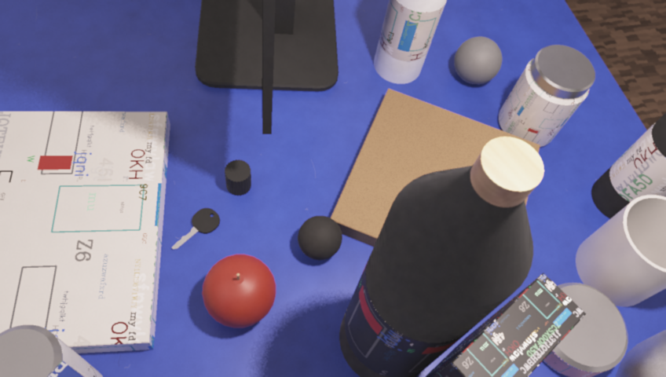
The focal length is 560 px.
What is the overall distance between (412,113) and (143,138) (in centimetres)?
29.5

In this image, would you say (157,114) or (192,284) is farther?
(157,114)

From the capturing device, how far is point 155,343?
19.87 inches

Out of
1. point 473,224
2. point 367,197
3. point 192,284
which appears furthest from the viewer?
point 367,197

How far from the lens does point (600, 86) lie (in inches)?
28.52

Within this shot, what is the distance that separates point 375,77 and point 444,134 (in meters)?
0.122

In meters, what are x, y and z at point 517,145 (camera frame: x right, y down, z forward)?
(0.088, -0.020, 0.267)

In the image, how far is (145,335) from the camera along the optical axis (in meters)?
0.483

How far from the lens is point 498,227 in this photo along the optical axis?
0.917 ft

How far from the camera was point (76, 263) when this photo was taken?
0.507 meters

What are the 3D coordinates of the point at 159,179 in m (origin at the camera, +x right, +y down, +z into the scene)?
(-0.174, -0.009, 0.559)

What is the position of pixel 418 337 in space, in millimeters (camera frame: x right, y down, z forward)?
(56, 98, 368)

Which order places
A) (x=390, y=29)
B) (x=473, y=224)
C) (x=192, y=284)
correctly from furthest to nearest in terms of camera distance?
(x=390, y=29)
(x=192, y=284)
(x=473, y=224)

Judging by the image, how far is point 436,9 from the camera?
0.591 metres

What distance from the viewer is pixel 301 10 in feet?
2.357

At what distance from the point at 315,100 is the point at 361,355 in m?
0.315

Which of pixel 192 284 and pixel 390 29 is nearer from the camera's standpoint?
pixel 192 284

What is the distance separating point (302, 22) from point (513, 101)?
0.277 metres

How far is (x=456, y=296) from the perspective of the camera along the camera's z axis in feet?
0.999

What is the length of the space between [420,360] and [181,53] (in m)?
0.461

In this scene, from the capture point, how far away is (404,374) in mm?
463

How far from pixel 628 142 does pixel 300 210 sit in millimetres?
414
